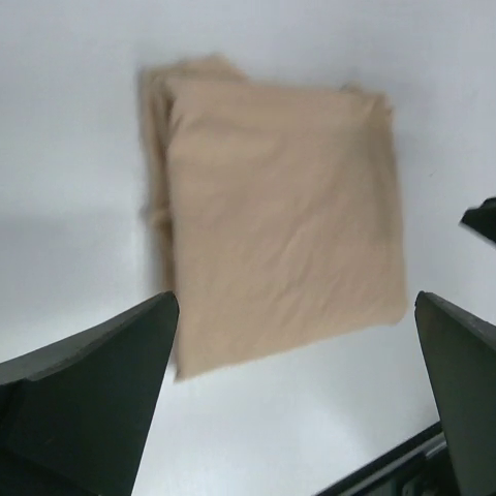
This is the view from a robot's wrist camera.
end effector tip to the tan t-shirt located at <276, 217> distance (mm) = 228
